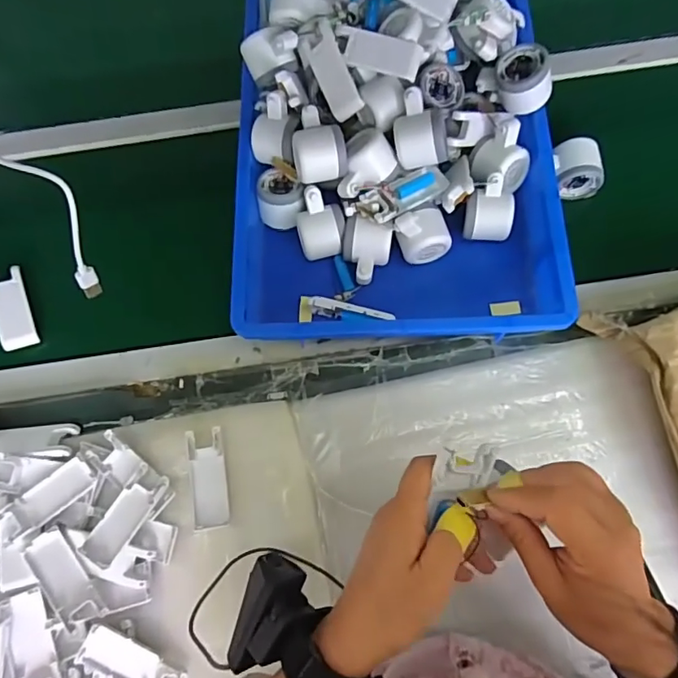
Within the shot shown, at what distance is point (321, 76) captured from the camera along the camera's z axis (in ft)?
1.935

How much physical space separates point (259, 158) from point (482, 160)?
0.870 feet

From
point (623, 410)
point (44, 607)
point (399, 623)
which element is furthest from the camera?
point (623, 410)

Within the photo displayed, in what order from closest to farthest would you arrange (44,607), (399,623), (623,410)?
(399,623)
(44,607)
(623,410)

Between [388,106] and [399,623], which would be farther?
[388,106]

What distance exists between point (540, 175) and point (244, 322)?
14.97 inches

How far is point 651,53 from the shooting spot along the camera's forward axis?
0.718 meters

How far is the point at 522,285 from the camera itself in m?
0.620

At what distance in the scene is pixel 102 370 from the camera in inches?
24.35

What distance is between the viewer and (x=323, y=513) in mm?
545

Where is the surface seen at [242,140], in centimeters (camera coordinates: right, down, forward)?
(-11.5, -23.7, 61.2)

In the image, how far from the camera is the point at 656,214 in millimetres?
899

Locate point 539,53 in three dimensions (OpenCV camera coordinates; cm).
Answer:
(22.1, -31.5, 56.4)

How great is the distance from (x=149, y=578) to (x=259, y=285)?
337 mm

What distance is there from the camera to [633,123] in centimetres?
89.2

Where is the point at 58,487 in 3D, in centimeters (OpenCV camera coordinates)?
(-29.6, 15.7, 54.1)

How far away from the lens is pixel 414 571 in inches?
11.76

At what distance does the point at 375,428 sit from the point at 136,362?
0.966 feet

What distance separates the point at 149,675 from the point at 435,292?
50.3cm

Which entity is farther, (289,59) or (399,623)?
(289,59)

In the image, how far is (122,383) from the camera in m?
0.606

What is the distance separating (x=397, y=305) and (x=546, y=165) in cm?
23.3

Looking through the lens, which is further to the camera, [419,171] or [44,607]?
[419,171]
